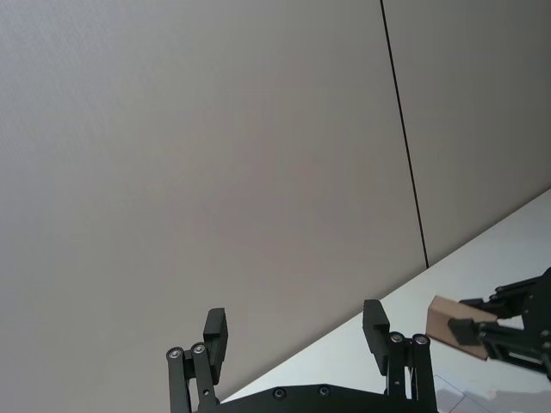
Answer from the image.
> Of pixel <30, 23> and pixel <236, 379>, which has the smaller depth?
Pixel <30, 23>.
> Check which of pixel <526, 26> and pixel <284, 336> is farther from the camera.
Pixel <526, 26>.
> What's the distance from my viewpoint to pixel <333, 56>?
Roughly 42.8 cm.
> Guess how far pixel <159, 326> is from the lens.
Roughly 38.2 cm.
